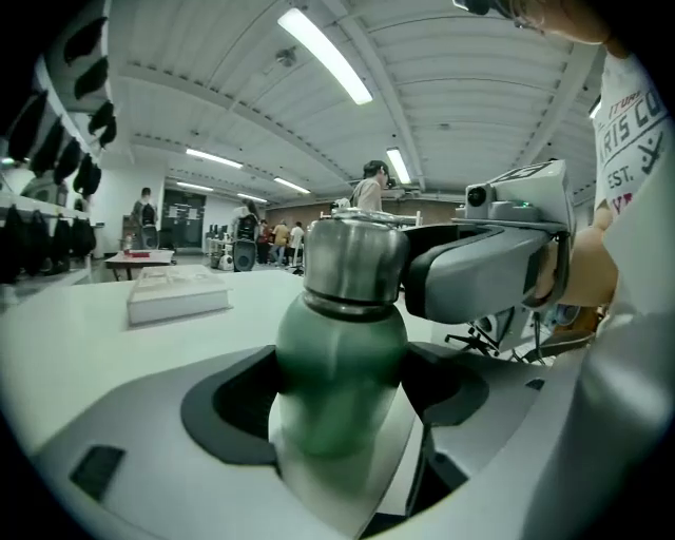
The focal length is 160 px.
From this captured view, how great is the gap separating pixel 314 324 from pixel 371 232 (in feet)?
0.173

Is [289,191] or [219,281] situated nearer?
[219,281]

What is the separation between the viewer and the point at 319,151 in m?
2.941

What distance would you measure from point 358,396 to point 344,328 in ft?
0.147

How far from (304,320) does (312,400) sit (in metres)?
0.052

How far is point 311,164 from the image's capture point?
3484 mm

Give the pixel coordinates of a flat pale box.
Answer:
(178, 296)

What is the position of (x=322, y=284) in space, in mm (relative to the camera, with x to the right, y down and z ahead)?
(-8, 8, 78)

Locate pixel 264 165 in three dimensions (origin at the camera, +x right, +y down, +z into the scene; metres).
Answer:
(-1.991, -2.750, 3.580)

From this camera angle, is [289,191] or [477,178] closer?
[477,178]

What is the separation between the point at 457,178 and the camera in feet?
9.563

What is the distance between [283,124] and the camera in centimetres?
209.6

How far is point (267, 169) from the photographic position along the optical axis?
3.838 meters

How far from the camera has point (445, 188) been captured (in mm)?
3502

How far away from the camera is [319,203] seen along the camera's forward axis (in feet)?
15.842

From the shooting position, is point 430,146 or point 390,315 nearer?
point 390,315

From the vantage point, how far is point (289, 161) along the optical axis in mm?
3432

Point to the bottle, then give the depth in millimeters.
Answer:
[340, 368], 72 millimeters

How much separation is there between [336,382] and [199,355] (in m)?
0.169
